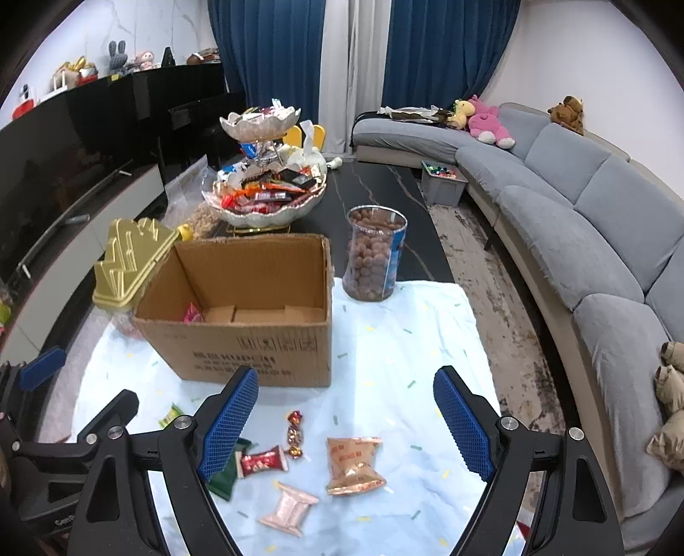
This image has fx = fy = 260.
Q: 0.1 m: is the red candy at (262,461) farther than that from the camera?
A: yes
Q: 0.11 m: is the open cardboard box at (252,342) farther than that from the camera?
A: yes
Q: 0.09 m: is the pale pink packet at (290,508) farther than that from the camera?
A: yes
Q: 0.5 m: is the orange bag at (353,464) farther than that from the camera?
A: no
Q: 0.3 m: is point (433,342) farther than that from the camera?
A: yes
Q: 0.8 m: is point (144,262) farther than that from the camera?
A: no
